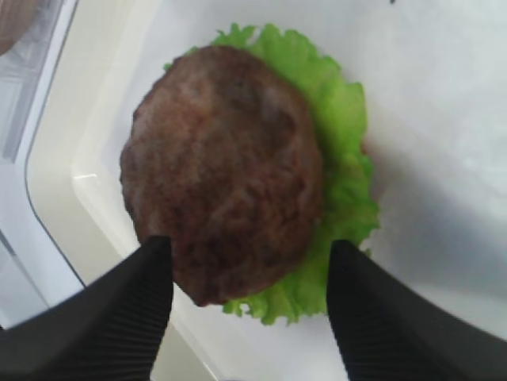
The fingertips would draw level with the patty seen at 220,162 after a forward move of 2.1 cm.
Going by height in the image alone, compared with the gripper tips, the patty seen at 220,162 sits higher.
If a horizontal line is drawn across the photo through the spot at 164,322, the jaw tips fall above it.
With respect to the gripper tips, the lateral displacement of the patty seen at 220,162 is 1.1 cm to the left.
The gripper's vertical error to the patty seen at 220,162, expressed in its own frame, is 2.5 cm up.
